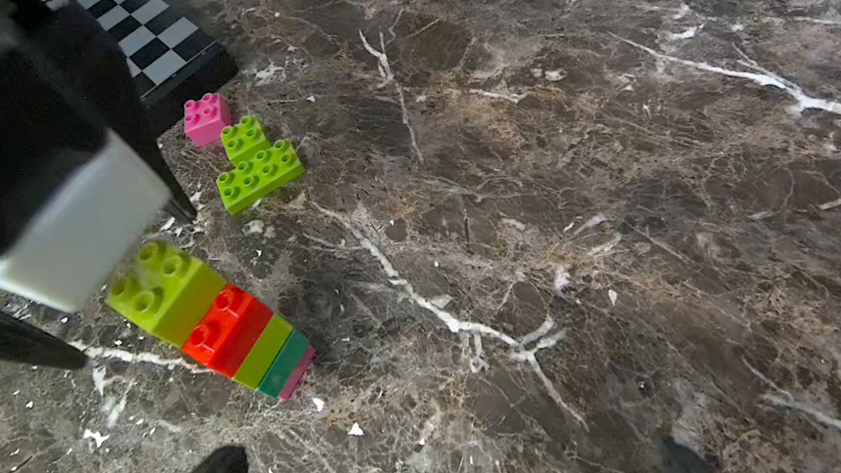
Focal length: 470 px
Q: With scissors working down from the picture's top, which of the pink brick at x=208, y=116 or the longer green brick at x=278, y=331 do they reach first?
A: The pink brick
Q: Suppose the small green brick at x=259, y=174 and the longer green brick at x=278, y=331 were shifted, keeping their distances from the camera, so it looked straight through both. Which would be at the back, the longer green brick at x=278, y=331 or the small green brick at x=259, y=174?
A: The small green brick
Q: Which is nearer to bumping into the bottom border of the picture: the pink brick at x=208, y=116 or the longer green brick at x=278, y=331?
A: The longer green brick
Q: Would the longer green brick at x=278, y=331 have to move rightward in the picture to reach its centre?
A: Yes
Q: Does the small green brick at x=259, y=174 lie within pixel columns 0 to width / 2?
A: Yes
